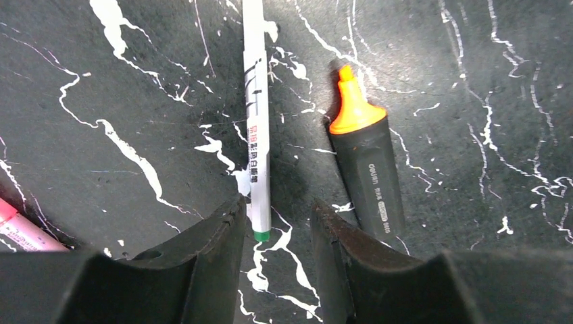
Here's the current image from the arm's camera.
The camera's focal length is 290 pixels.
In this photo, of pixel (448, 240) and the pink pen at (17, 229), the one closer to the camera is the pink pen at (17, 229).
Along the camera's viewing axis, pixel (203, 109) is 14.0 cm out.
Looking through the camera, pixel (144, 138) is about 14.4 cm away.
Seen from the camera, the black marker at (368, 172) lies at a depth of 14.3 cm.
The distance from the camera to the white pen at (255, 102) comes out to 13.2 cm.
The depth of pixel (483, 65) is 14.0 cm.
